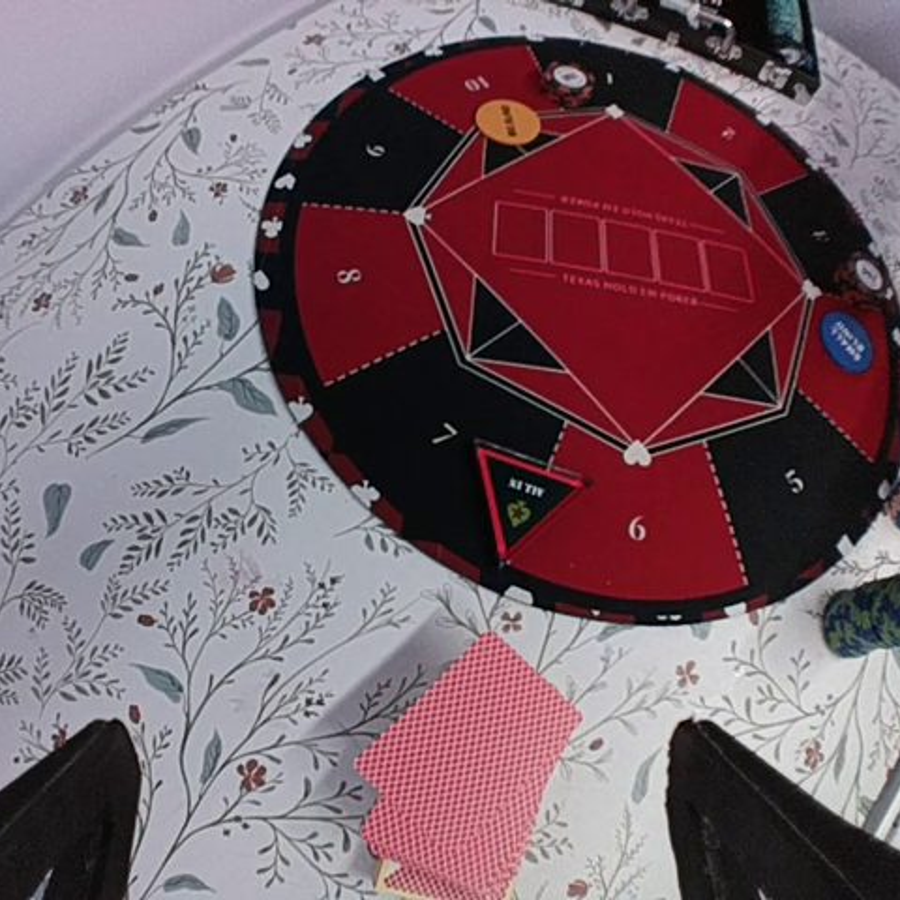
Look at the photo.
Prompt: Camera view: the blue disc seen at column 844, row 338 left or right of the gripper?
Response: The answer is right.

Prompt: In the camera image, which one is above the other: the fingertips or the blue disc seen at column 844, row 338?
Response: In the camera image, the blue disc seen at column 844, row 338 is above the fingertips.

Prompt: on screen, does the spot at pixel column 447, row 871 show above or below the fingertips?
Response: The spot at pixel column 447, row 871 appears below the fingertips in the image.

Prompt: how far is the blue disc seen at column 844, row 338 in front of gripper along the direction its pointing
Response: About 30.8 centimetres along the axis.

